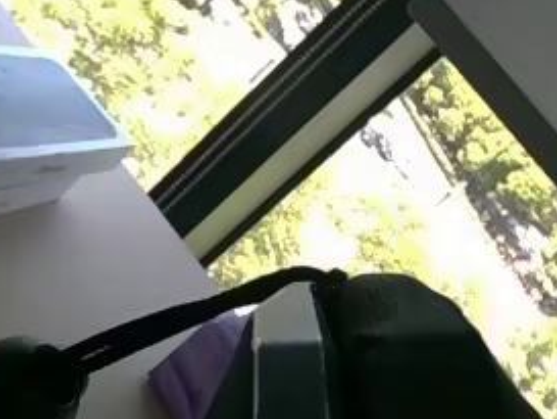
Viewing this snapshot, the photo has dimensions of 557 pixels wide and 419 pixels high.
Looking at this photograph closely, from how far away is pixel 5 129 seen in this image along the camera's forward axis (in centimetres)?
42.5

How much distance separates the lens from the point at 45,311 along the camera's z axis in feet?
1.480

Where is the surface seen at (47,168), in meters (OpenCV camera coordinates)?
(-0.134, -0.023, 0.464)

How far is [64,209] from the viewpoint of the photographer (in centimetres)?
53.7

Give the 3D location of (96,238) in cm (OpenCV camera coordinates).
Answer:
(-12.6, 2.0, 54.9)

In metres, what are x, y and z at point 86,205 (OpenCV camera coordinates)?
(-0.137, -0.003, 0.568)

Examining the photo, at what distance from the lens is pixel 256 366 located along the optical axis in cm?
7.1

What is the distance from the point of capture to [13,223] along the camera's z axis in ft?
1.569

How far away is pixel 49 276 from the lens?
0.474 m

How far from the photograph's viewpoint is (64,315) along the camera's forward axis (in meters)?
0.460

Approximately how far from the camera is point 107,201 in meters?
0.600

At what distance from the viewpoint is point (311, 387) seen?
67 mm
